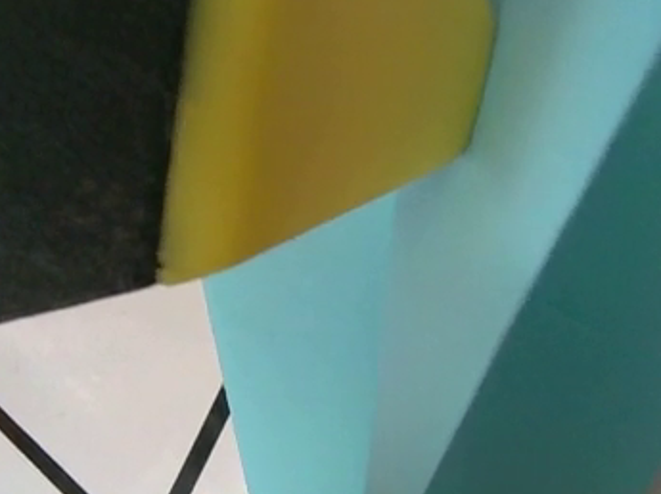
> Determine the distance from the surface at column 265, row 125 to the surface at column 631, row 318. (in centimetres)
about 6.3 cm
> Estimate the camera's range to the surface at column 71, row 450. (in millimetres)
about 141 mm
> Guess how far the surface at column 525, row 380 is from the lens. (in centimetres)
about 9.7 cm
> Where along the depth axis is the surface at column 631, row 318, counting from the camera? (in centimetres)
about 9.4 cm
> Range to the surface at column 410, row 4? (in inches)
about 2.5 in
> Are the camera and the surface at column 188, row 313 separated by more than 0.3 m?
no
